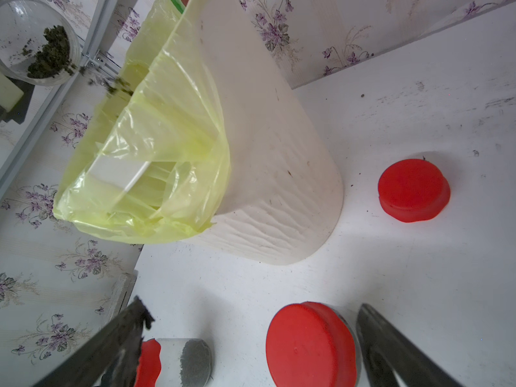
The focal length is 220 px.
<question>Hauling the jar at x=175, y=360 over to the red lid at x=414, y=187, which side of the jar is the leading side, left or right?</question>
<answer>right</answer>
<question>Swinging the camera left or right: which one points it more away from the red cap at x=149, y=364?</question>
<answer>right</answer>
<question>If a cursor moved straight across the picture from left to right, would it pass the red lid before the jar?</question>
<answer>no</answer>
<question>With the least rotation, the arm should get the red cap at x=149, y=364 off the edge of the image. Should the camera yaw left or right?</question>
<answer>right</answer>
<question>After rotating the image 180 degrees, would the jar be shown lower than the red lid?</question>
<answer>no</answer>
